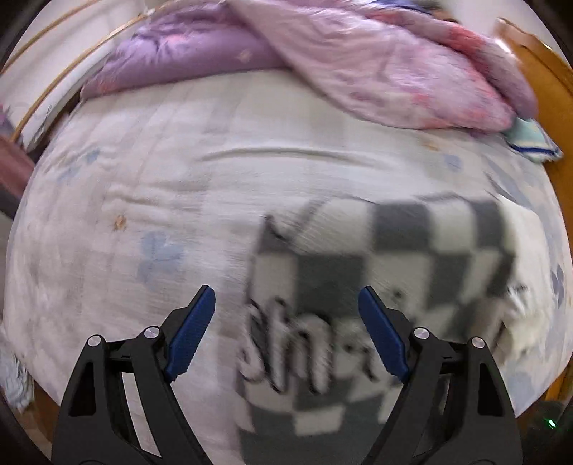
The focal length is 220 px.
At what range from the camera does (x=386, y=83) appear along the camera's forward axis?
1.257ft

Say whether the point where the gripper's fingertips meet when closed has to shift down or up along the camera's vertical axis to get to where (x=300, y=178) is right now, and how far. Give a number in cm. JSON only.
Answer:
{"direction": "up", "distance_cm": 11.3}

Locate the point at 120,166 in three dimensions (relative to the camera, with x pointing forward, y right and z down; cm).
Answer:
(33.3, -33.4, -12.9)

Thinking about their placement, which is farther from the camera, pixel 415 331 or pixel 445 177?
pixel 445 177

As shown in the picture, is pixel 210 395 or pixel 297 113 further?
pixel 297 113

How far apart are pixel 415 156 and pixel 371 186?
0.157 m

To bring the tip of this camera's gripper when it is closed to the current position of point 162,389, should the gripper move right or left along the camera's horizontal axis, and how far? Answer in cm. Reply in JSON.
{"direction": "left", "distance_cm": 3.7}

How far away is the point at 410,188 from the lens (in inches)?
13.62

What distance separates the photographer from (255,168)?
1.078 ft

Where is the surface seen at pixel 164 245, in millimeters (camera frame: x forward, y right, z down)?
(280, -176, 22)

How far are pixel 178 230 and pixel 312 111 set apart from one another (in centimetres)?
33.1

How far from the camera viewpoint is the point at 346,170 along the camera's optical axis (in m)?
0.339

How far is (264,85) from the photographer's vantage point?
1.384ft

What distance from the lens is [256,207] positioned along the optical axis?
0.304 m

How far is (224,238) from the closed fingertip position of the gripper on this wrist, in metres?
0.178

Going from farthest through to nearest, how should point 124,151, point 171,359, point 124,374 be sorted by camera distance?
point 124,151 > point 124,374 > point 171,359

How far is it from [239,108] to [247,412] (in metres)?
0.520

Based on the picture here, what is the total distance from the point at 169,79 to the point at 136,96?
0.108 meters

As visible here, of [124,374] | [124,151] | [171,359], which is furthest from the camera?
[124,151]

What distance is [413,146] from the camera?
38.7 cm

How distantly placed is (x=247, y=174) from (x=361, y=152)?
0.670 ft

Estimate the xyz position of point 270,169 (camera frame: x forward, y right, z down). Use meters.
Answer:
(0.329, -0.025, -0.094)

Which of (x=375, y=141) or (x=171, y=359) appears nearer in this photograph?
(x=171, y=359)

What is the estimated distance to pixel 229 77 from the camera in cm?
44.0

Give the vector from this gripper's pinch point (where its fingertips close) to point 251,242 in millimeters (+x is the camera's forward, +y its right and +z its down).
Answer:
(155, -45, -19)

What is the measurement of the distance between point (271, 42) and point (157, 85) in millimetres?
348

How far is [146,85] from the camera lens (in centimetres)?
45.3
